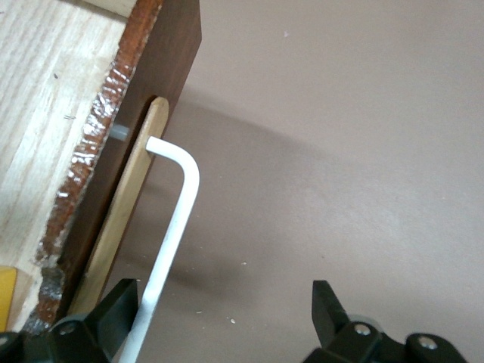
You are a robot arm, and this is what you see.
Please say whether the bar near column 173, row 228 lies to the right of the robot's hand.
no
